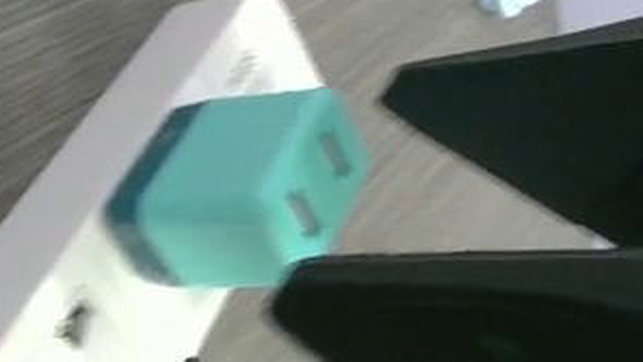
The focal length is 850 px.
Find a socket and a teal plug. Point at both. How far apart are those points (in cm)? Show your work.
Socket: pixel (50, 350), depth ≈ 17.8 cm
Teal plug: pixel (243, 187), depth ≈ 16.8 cm
Difference in the image plane ≈ 5.2 cm
Depth difference = 17.8 - 16.8 = 1.0 cm
Distance = sqrt(difference in the image plane^2 + depth difference^2) = sqrt(5.2^2 + 1.0^2) = 5.3 cm
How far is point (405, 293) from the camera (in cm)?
12.7
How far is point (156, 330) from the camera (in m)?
0.204
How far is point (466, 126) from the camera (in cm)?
20.6
